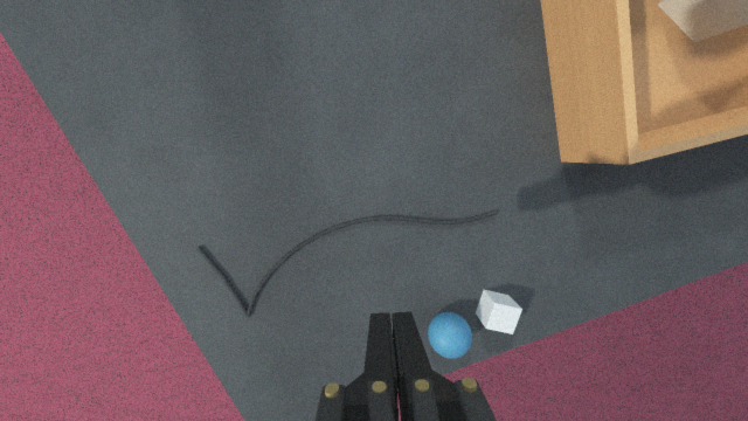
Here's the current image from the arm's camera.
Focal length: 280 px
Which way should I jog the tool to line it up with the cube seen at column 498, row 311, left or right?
Right
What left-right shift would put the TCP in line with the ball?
Right: 0.062m
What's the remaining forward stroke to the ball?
0.110m
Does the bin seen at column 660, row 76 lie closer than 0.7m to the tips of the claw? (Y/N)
Y
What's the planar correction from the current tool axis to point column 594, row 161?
Right: 0.172m / up: 0.085m
